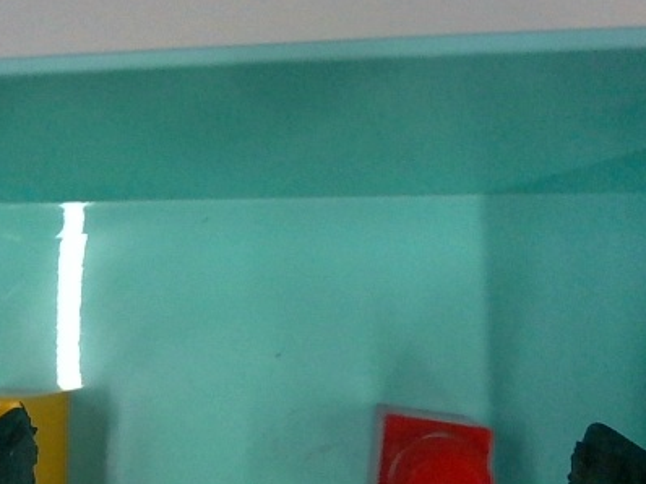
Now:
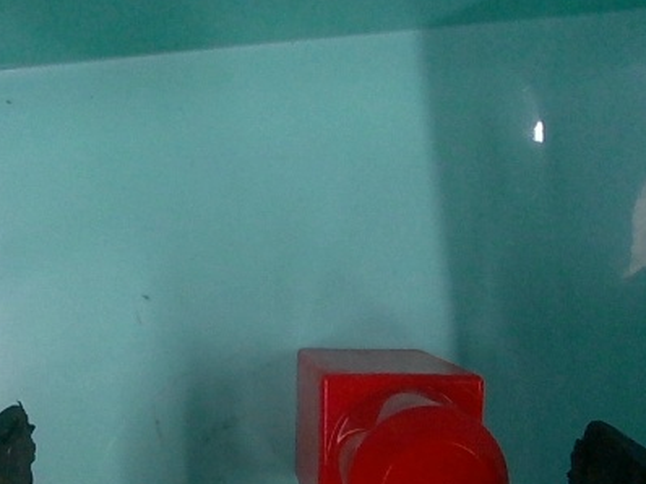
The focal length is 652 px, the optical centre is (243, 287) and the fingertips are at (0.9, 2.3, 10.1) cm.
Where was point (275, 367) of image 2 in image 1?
[360, 414]
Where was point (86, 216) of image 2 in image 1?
[244, 298]
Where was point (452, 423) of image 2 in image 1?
[464, 451]
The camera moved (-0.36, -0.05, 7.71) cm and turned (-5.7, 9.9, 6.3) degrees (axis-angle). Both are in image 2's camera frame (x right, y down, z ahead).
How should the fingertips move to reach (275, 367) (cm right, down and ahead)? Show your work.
In image 1: (360, 414)
Lens distortion: small
With the camera's turn undone = (360, 414) rotated by (5.7, -9.9, -6.3) degrees = (255, 339)
Disparity in y = 339 − 367 = -28 px
Pixels from centre = 339 − 287 = 52 px
Depth = (focal length × move down − pixels from centre × move ahead) / disparity = (652 × (-0.05) − 52 × 7.71) / (-28) = (-32.6 − 400.92) / (-28) = -433.52 / (-28) = 15.5 cm
Right of the camera = (x − centre x) × depth / focal length = (275 − 243) × 15.5 / 652 = 0.8 cm
Down from the camera = (y − centre y) × depth / focal length = (367 − 287) × 15.5 / 652 = 1.9 cm
From the fingertips = (right, down, depth) − fingertips = (0.8, 1.9, 15.5) − (0.9, 2.3, 10.1) = (-0.1, -0.4, 5.4) cm
Would closing now pinch that exact spot? no
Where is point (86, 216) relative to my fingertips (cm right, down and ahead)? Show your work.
In image 1: (244, 298)
Lens distortion: small
With the camera's turn undone = (244, 298) rotated by (5.7, -9.9, -6.3) degrees = (128, 239)
Disparity in x = 128 − 86 = 42 px
Pixels from centre = 128 − 243 = -115 px
Depth = (focal length × move right − pixels from centre × move ahead) / disparity = (652 × (-0.36) − (-115) × 7.71) / 42 = (-234.72 − (-886.65)) / 42 = 651.93 / 42 = 15.5 cm
Right of the camera = (x − centre x) × depth / focal length = (86 − 243) × 15.5 / 652 = -3.7 cm
Down from the camera = (y − centre y) × depth / focal length = (216 − 287) × 15.5 / 652 = -1.7 cm
From the fingertips = (right, down, depth) − fingertips = (-3.7, -1.7, 15.5) − (0.9, 2.3, 10.1) = (-4.6, -4.0, 5.4) cm
Would closing now pinch that exact spot? no
